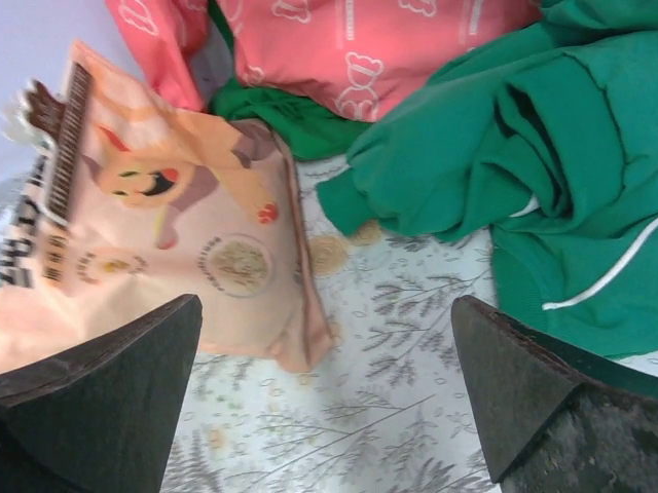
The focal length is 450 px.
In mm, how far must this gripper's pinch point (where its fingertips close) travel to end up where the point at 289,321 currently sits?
170

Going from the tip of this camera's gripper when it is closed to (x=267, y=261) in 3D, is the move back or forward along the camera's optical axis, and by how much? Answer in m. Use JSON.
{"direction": "forward", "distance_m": 0.157}

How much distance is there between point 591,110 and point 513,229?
0.299ft

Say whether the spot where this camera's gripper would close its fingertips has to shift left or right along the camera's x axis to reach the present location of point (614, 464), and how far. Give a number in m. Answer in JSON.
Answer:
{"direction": "right", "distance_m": 0.044}

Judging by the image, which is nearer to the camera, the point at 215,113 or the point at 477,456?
the point at 477,456

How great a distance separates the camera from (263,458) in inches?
12.14

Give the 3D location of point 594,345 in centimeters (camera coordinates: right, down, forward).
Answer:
(15.7, 5.9, 26.1)

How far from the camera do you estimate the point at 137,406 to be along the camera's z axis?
3.99 inches

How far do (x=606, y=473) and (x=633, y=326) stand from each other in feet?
0.75

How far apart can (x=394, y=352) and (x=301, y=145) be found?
0.20 meters

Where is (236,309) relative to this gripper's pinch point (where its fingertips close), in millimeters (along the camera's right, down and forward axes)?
(-59, 21, 140)

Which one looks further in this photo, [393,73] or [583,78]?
[393,73]

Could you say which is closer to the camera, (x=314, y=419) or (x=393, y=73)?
(x=314, y=419)

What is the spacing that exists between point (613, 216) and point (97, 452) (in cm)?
29.2

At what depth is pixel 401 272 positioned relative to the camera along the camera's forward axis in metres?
0.35

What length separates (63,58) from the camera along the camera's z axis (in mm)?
444

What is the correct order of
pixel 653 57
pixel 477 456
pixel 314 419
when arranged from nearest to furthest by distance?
pixel 653 57, pixel 477 456, pixel 314 419

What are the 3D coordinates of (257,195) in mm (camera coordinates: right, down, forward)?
(-53, -38, 331)

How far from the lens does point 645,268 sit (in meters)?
0.25

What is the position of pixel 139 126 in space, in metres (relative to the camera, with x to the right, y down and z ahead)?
(-0.151, -0.095, 0.351)

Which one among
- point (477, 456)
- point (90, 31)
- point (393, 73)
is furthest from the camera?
point (90, 31)

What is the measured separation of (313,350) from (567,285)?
6.89 inches

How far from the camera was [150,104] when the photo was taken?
0.37m

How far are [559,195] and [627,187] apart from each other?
0.119ft

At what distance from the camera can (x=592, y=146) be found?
0.25m

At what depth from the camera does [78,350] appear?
95 mm

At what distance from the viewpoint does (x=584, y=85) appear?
0.822ft
